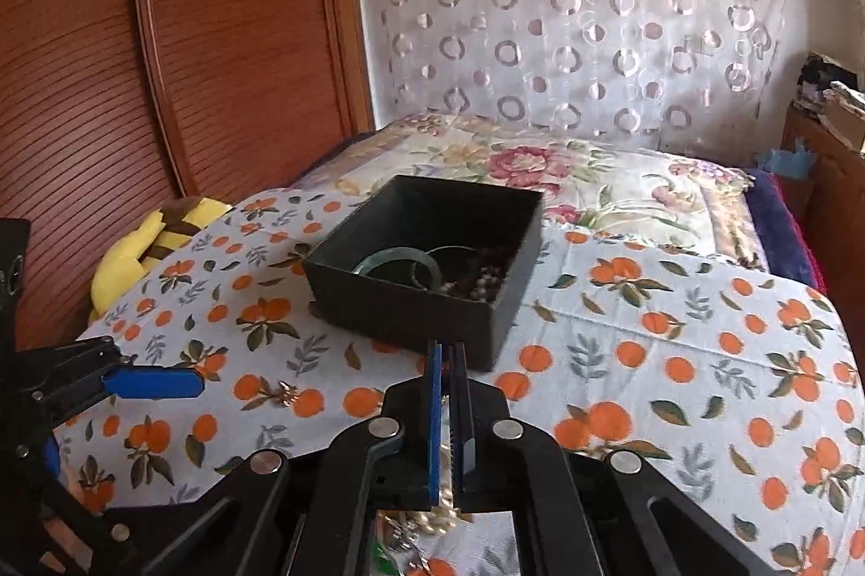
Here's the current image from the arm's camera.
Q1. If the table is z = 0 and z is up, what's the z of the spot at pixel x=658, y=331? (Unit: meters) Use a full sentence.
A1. Measured up from the table, the spot at pixel x=658, y=331 is at 0.000 m.

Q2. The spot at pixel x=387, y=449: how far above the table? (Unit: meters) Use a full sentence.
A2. The spot at pixel x=387, y=449 is 0.109 m above the table.

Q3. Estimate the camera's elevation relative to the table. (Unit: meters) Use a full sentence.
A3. The lens's height over the table is 0.185 m.

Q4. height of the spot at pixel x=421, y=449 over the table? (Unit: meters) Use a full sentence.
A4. Measured up from the table, the spot at pixel x=421, y=449 is at 0.106 m.

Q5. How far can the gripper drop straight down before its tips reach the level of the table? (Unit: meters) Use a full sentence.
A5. The fingertips are 0.079 m off the table.

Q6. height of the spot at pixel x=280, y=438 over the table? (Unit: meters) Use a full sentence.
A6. The spot at pixel x=280, y=438 is 0.000 m above the table.

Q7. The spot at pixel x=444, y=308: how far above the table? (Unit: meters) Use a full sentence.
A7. Measured up from the table, the spot at pixel x=444, y=308 is at 0.049 m.

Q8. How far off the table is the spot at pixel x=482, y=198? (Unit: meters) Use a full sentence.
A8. The spot at pixel x=482, y=198 is 0.047 m above the table.

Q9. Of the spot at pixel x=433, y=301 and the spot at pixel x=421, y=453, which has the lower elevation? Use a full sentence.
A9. The one that's lower is the spot at pixel x=433, y=301.

